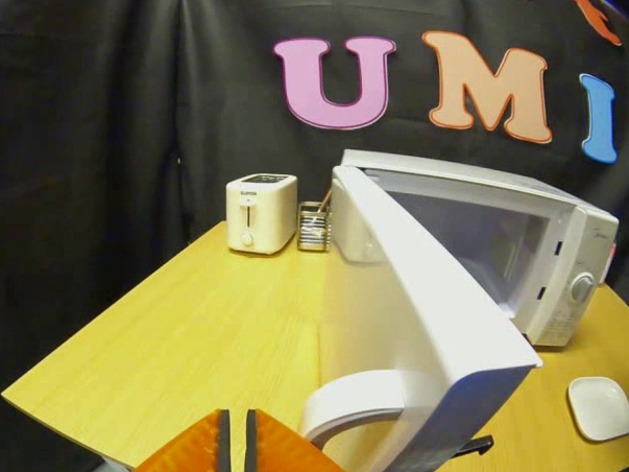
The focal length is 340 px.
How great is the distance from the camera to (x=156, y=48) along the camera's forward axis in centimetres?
70.5

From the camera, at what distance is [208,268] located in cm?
60.7

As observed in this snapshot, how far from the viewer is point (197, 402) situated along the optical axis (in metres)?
0.289

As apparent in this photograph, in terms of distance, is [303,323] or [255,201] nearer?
[303,323]

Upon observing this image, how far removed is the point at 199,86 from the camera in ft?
2.670

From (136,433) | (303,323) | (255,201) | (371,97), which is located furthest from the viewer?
(371,97)

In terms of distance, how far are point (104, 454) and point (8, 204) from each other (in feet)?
1.610

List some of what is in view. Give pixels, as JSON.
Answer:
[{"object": "microwave oven", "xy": [537, 250]}]

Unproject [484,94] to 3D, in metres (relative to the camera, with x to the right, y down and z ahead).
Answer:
(0.446, -0.405, 0.691)

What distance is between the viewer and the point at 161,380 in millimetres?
312

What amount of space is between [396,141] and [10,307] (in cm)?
93.7

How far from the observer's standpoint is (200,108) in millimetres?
836

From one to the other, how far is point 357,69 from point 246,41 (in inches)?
12.04

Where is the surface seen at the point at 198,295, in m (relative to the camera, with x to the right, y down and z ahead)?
(-0.187, 0.108, 0.510)

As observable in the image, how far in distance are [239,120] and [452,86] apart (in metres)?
0.569

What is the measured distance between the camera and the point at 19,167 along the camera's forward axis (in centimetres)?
40.2

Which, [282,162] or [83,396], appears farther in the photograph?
[282,162]

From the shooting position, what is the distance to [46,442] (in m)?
0.435
